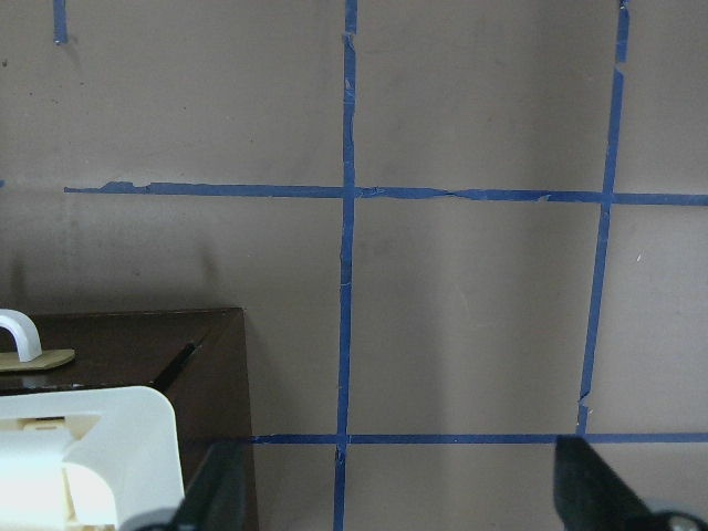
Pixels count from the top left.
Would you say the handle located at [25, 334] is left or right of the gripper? That's left.
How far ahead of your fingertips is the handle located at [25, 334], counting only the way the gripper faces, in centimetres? Approximately 18.6 cm.
